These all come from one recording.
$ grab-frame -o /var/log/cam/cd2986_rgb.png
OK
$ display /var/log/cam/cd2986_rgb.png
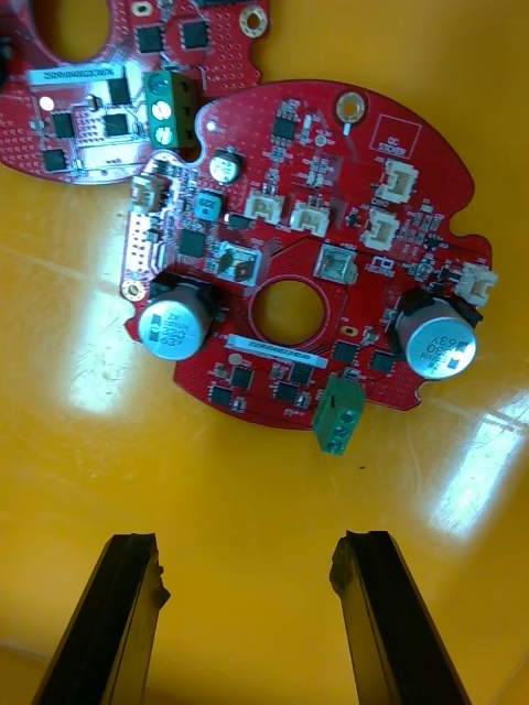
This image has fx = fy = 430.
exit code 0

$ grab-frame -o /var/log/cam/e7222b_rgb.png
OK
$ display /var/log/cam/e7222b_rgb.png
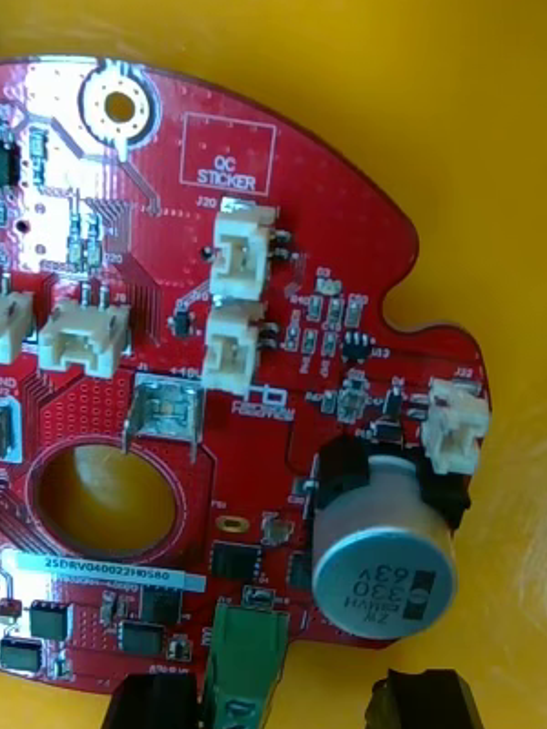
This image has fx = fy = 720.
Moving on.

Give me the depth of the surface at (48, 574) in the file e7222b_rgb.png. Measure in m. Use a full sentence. The surface at (48, 574) in the file e7222b_rgb.png sits 0.102m from the camera.
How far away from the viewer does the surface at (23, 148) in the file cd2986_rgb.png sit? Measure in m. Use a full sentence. The camera sees the surface at (23, 148) in the file cd2986_rgb.png at a depth of 0.111m.
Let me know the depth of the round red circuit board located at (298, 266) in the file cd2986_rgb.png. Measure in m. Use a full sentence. The camera is separated from the round red circuit board located at (298, 266) in the file cd2986_rgb.png by 0.111m.
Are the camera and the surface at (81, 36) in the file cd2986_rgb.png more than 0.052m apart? Yes
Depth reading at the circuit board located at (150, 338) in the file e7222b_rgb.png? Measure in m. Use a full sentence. By my estimate, the circuit board located at (150, 338) in the file e7222b_rgb.png is 0.085m from the camera.
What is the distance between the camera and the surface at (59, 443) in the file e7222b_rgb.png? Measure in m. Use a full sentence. Seen from the camera, the surface at (59, 443) in the file e7222b_rgb.png lies at a depth of 0.092m.
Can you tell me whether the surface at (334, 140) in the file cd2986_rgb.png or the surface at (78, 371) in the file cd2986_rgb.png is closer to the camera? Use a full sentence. Looking at the surface at (334, 140) in the file cd2986_rgb.png and the surface at (78, 371) in the file cd2986_rgb.png, what sits nearer the lens is the surface at (334, 140) in the file cd2986_rgb.png.
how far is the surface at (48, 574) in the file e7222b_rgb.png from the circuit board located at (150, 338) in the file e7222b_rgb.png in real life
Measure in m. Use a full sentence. Measured in 3D, the distance from the circuit board located at (150, 338) in the file e7222b_rgb.png to the surface at (48, 574) in the file e7222b_rgb.png is 0.041m.
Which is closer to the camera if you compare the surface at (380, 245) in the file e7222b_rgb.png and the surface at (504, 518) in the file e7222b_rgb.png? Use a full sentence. Of the surface at (380, 245) in the file e7222b_rgb.png and the surface at (504, 518) in the file e7222b_rgb.png, the shallower in depth is the surface at (380, 245) in the file e7222b_rgb.png.
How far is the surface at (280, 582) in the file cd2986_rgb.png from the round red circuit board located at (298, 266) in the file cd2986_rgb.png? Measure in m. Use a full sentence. The Euclidean distance from the surface at (280, 582) in the file cd2986_rgb.png to the round red circuit board located at (298, 266) in the file cd2986_rgb.png measures 0.110m.
